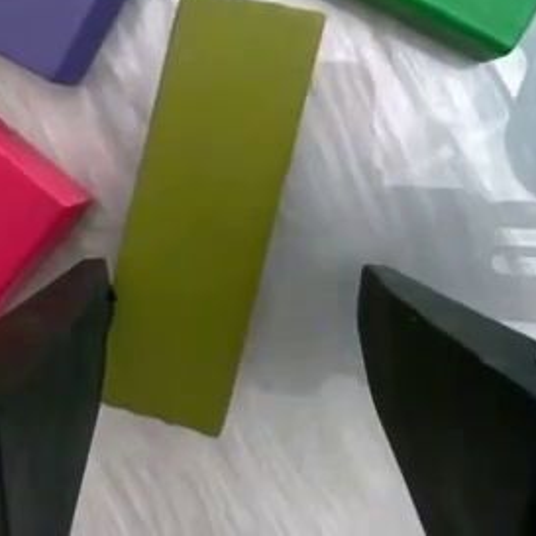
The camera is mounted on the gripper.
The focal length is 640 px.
Operator: How long is the green bar at (x=244, y=46)?
Robot: around 69 mm
Operator: The green bar at (x=244, y=46): how wide?
Robot: around 22 mm
Operator: How far back from the lens is the green bar at (x=244, y=46)?
Robot: around 99 mm
